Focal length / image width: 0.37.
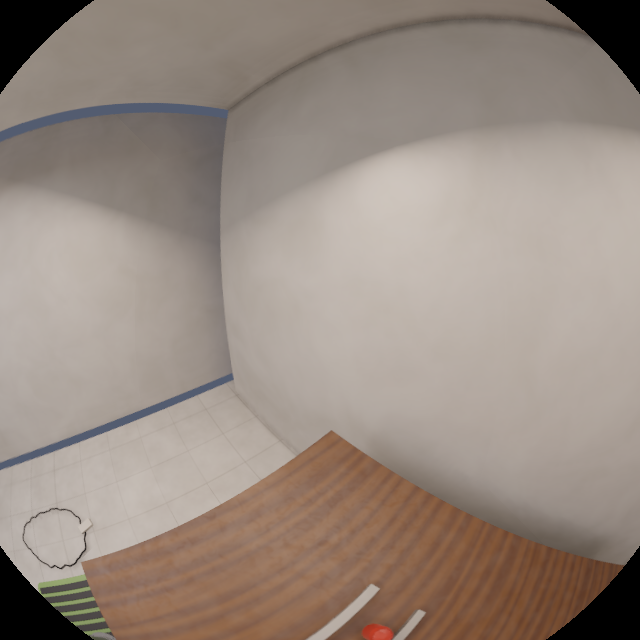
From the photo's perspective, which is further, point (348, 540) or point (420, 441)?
point (420, 441)

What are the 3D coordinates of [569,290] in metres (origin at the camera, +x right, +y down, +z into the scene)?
(0.557, -0.066, 0.311)

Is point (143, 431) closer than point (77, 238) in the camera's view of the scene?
No

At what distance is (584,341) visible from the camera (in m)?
0.296

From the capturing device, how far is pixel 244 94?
2.711ft

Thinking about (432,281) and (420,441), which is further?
(420,441)

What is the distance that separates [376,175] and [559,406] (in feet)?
2.694

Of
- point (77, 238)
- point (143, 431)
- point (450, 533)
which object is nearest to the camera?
point (450, 533)

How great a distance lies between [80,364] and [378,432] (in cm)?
192.0

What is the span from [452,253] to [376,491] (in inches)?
26.37

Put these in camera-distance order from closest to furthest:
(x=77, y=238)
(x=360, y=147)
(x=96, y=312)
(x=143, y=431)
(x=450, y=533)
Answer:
(x=450, y=533) → (x=360, y=147) → (x=77, y=238) → (x=96, y=312) → (x=143, y=431)

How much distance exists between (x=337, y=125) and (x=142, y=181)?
1274mm

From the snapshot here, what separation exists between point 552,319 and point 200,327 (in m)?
2.029

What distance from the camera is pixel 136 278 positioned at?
1.227 metres

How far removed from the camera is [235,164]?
3.475 feet

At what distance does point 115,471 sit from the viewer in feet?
3.019

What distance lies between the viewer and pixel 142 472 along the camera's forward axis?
1.002 meters

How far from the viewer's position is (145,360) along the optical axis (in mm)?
1433

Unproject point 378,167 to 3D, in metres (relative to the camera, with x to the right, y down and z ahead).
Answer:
(0.168, -0.438, 0.567)

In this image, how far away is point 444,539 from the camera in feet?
1.186

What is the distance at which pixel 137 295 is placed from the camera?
4.158ft

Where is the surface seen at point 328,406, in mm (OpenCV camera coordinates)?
(38, 392, 1020)

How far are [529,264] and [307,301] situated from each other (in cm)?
76.6
